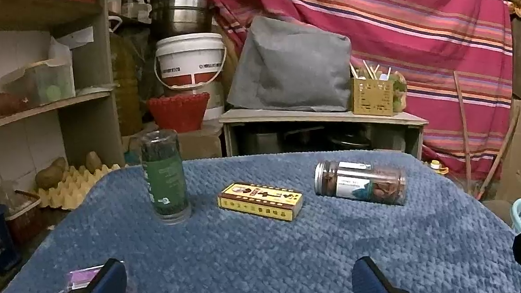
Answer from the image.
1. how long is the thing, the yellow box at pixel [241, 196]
126 mm
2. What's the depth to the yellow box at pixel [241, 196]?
409 mm
